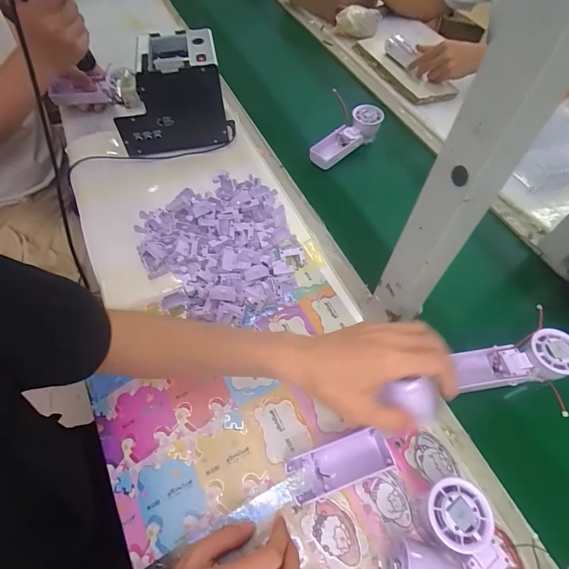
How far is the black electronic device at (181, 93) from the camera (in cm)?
67.7
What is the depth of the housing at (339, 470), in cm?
39.6
